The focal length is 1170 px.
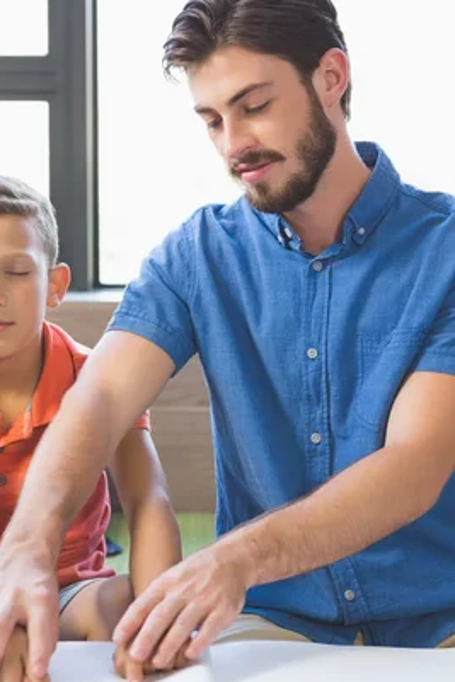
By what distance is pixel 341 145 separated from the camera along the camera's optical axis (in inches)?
63.3

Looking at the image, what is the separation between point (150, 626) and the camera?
100 centimetres

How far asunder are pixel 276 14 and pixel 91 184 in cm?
156

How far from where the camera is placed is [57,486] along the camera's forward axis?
4.18 ft

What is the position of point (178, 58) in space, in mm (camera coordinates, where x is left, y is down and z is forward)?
(65, -371, 1531)

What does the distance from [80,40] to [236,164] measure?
5.11 feet

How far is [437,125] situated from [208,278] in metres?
1.66

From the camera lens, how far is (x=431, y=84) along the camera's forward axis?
3.06 metres

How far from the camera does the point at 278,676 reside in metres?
1.02

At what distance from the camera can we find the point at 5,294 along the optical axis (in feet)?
5.16

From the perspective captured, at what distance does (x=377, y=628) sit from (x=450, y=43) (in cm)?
198

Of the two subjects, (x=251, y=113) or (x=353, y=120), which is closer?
(x=251, y=113)

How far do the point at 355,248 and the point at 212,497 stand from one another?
1.27 m

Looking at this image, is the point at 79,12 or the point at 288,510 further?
the point at 79,12

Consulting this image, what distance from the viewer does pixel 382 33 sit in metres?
3.05

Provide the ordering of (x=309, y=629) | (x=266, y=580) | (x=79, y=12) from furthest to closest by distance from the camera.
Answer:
1. (x=79, y=12)
2. (x=309, y=629)
3. (x=266, y=580)

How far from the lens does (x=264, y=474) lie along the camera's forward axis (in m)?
1.51

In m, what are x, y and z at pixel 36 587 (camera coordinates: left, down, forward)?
(0.17, 0.22, 1.05)

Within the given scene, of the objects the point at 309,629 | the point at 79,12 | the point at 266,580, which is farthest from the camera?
the point at 79,12

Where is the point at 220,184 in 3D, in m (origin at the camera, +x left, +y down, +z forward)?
(0.02, -0.42, 3.11)

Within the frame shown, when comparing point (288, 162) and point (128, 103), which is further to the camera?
point (128, 103)

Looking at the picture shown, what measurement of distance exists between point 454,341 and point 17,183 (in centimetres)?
69

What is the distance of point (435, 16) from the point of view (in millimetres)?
3051
